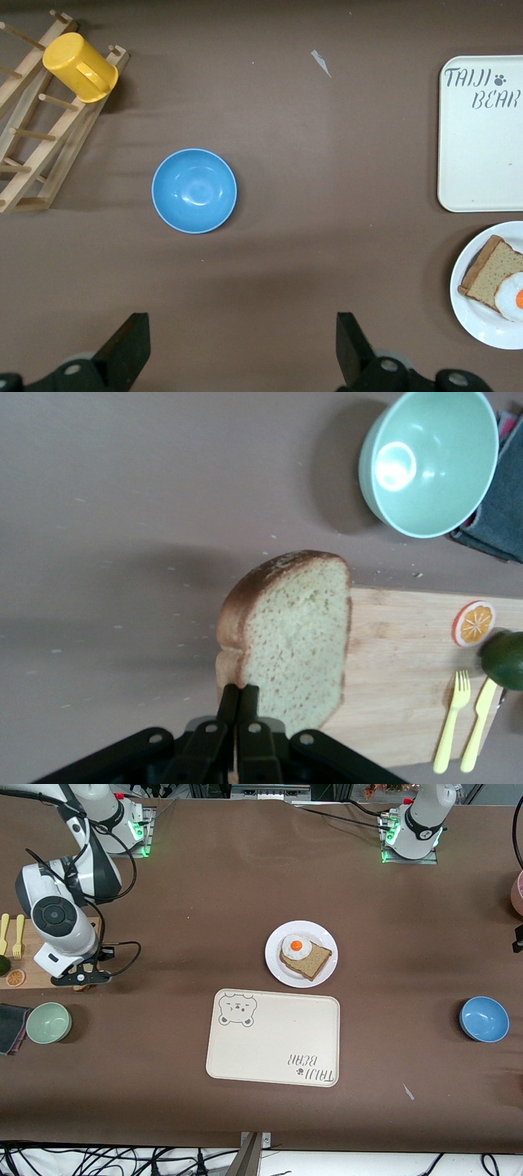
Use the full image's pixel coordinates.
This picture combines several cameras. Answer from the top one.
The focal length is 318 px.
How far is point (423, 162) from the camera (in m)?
0.546
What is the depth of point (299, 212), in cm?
55.1
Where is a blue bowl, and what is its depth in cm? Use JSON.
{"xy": [195, 190], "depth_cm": 53.6}
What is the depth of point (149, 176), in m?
0.547
